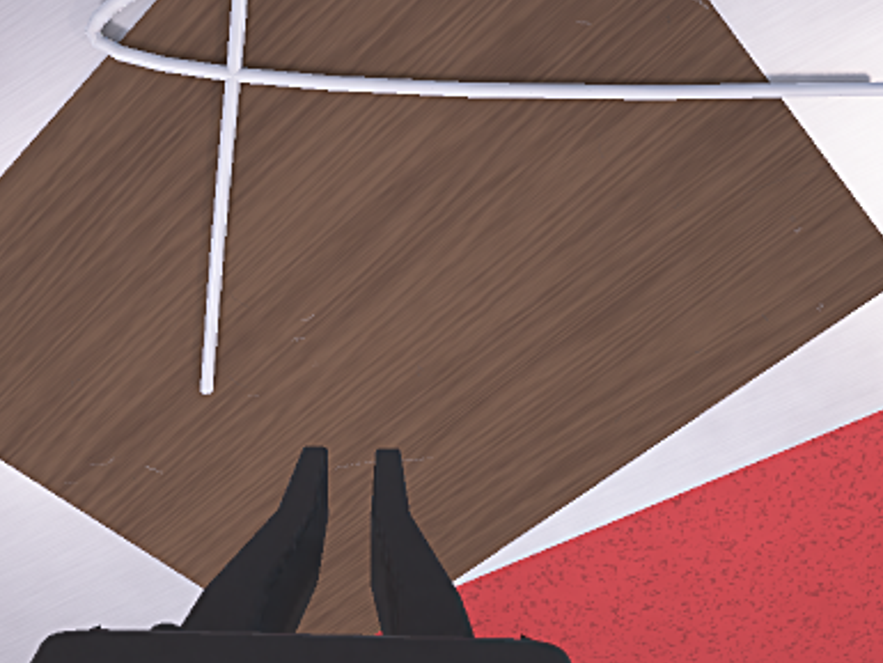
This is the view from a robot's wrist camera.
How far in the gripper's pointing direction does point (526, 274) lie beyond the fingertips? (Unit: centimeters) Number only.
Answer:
19.8
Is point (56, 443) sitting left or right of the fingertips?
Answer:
left
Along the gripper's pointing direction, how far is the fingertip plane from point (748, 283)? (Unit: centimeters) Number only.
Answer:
20.2
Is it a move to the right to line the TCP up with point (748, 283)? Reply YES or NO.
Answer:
YES
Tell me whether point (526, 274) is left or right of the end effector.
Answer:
right
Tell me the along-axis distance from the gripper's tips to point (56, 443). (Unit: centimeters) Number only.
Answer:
20.1
